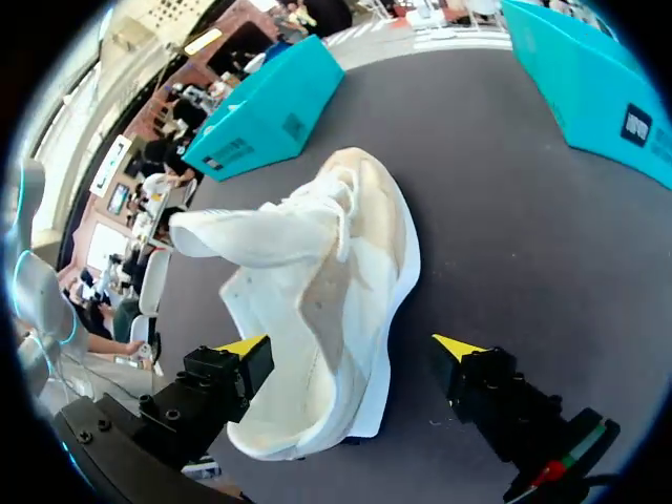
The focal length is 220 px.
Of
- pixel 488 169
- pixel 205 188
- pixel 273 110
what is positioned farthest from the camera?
pixel 205 188

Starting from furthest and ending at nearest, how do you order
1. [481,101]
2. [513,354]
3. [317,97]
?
[317,97], [481,101], [513,354]

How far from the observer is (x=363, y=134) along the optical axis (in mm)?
291

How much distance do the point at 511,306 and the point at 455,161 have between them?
0.161 metres

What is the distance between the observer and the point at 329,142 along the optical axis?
324 mm

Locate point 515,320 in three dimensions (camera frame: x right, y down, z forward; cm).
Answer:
(13.4, 5.1, 13.9)

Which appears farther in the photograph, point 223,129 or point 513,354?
point 223,129

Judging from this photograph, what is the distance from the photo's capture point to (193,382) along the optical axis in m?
0.056

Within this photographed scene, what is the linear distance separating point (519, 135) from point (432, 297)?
0.723ft

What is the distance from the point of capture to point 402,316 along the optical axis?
0.189 m

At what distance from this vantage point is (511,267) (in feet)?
0.500

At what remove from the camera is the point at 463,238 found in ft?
0.597

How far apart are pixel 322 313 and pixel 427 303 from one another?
11.0 centimetres

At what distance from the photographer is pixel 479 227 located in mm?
177

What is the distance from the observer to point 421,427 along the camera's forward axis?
14.4cm

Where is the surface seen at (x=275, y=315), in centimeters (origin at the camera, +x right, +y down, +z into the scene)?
(-5.3, 4.1, 14.8)

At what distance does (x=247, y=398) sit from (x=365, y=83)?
1.668ft

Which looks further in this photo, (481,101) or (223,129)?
(223,129)

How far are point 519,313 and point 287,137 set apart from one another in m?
0.393

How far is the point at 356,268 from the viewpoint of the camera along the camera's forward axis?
14.5 centimetres

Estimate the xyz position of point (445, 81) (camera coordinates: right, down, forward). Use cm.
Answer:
(15.8, -29.3, 25.3)

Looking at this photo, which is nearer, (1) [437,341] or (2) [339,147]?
(1) [437,341]

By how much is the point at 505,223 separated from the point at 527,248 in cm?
3.2
